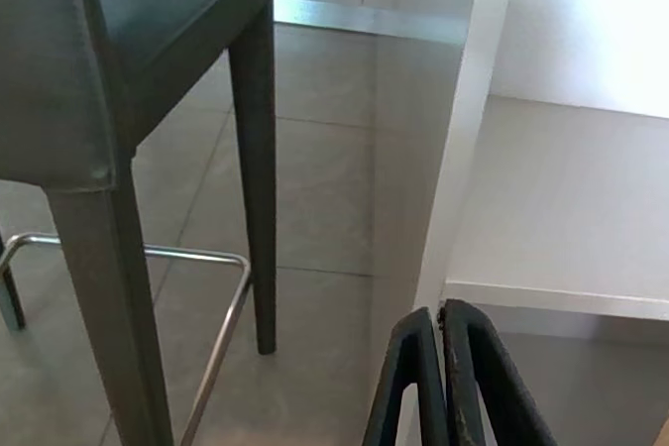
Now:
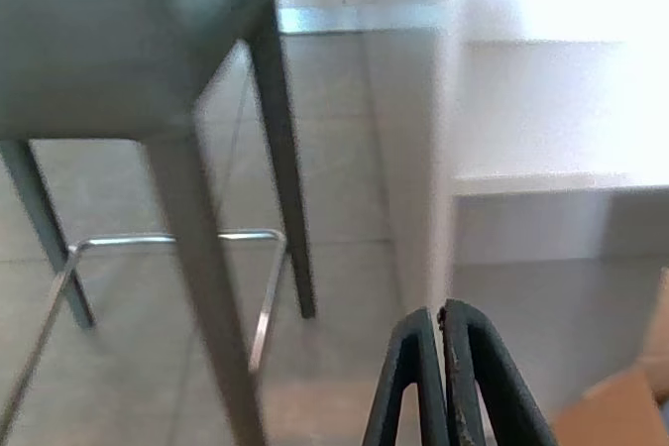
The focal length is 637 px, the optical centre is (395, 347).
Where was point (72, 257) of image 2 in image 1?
[7, 251]
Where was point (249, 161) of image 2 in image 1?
[231, 160]
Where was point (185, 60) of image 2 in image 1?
[112, 101]
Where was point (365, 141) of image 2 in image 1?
[359, 157]
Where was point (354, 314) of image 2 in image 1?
[316, 357]
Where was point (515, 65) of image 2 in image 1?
[534, 133]
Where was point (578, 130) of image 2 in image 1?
[598, 234]
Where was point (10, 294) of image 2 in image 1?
out of view
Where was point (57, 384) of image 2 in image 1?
out of view
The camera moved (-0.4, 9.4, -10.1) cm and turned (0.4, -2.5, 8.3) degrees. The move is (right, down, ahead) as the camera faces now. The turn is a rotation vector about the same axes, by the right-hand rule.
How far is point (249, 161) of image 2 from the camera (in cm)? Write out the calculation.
In image 1: (231, 160)
Lens distortion: small
Corrected for the turn = (231, 160) rotated by (-0.4, 2.5, -8.3) degrees = (236, 190)
Disparity in y = 190 - 161 = 29 px
Pixels from centre = 190 - 347 = -157 px
Depth = (focal length * move down - pixels from centre * move ahead) / disparity = (637 * 9.4 - (-157) * (-10.1)) / 29 = (5987.8 - 1585.7) / 29 = 4402.1 / 29 = 151.8 cm
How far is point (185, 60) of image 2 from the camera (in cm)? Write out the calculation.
In image 1: (112, 101)
Lens distortion: small
Corrected for the turn = (112, 101) rotated by (-0.4, 2.5, -8.3) degrees = (114, 151)
Disparity in y = 151 - 60 = 91 px
Pixels from centre = 151 - 347 = -196 px
Depth = (focal length * move down - pixels from centre * move ahead) / disparity = (637 * 9.4 - (-196) * (-10.1)) / 91 = (5987.8 - 1979.6) / 91 = 4008.2 / 91 = 44.0 cm
